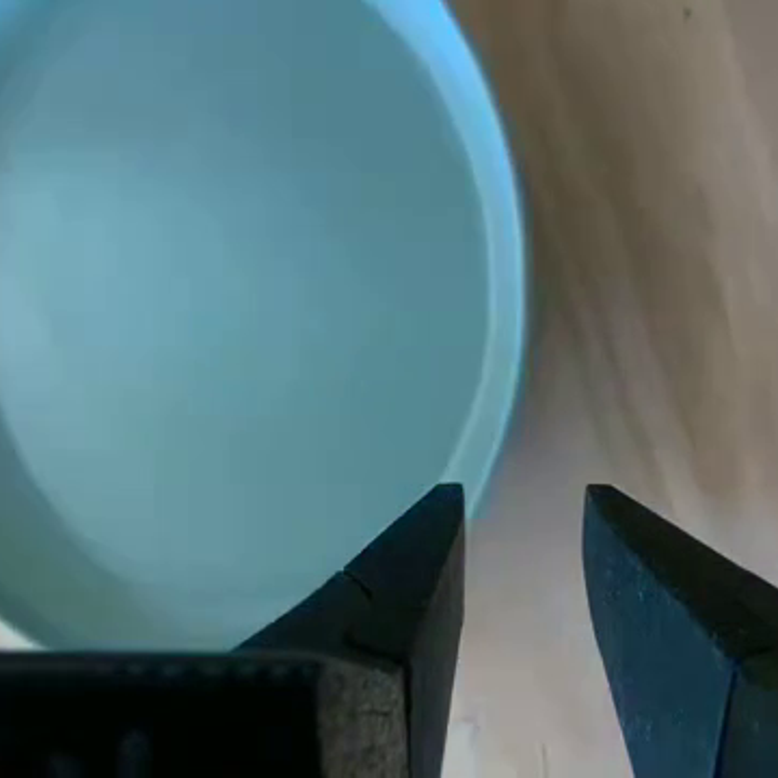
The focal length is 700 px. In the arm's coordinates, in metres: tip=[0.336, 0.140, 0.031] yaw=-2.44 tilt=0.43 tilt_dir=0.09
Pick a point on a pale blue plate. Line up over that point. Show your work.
Pale blue plate: at (163, 325)
Going straight down, the gripper lands at: (587, 465)
Error right in the picture ≈ -0.106 m
Error up in the picture ≈ 0.029 m
Picture right, in the arm's axes = (cos(yaw), sin(yaw)) = (cos(-2.44), sin(-2.44)) = (-0.764, -0.645)
Picture up, in the arm's axes = (-sin(yaw), cos(yaw)) = (0.645, -0.764)
Move = error right * picture right + error up * picture up = -0.106 * (-0.764, -0.645) + 0.029 * (0.645, -0.764) = (0.100, 0.046) m
Goal = tip + move = (0.336, 0.140) + (0.100, 0.046) = (0.436, 0.186) m
Length of the move = sqrt(0.100^2 + 0.046^2) = 0.110 m
Lined up already (within 0.02 m)? 0.110 >= 0.02, so no
